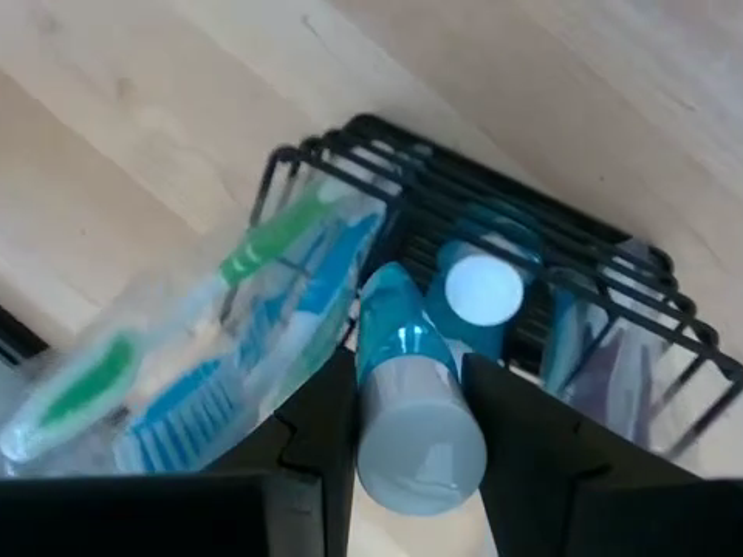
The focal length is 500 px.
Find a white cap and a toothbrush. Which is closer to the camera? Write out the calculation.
White cap: at (486, 288), depth: about 14.5 cm
Toothbrush: at (84, 392), depth: about 10.2 cm
Compare the depths: 10.2 < 14.5
Closer: toothbrush
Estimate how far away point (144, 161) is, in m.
0.275
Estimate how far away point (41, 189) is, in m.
0.302
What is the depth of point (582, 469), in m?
0.060
